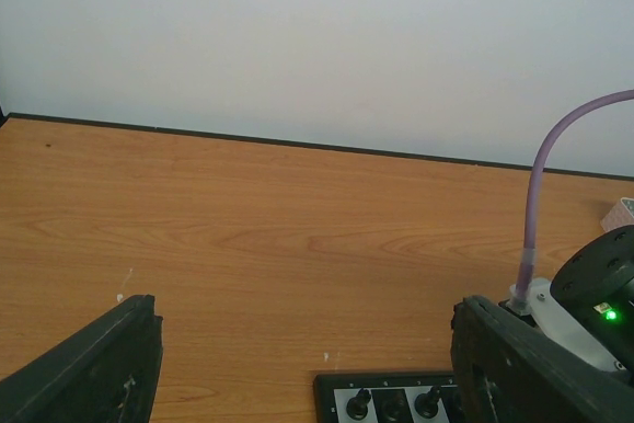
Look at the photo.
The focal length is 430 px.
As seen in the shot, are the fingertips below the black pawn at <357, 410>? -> No.
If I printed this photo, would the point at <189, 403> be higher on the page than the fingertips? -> No.
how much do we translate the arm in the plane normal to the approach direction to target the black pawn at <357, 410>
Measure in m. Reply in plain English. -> Adjust 0.04 m to the right and 0.26 m down.
